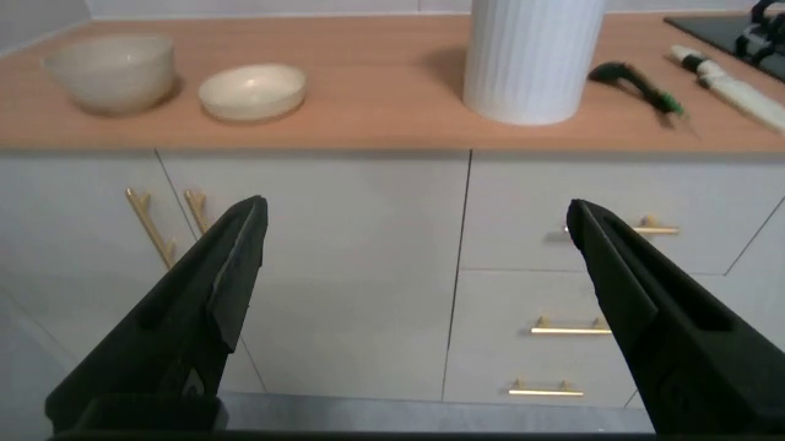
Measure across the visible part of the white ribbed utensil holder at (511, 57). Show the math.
Actual span ≈ 13.1 cm
Endpoints: (468, 53), (589, 65)
Apparent span = √((589 − 468)² + (65 − 53)²) = 122 px
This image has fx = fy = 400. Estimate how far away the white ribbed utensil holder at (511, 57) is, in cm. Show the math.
Depth = focal length × actual span ÷ apparent span = 400 × 13.1 ÷ 122 = 43.0 cm
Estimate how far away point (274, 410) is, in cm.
96.1
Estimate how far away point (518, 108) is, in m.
0.444
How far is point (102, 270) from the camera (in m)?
0.646
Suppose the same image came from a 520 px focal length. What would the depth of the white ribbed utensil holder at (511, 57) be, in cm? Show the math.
Depth = focal length × actual span ÷ apparent span = 520 × 13.1 ÷ 122 = 55.8 cm
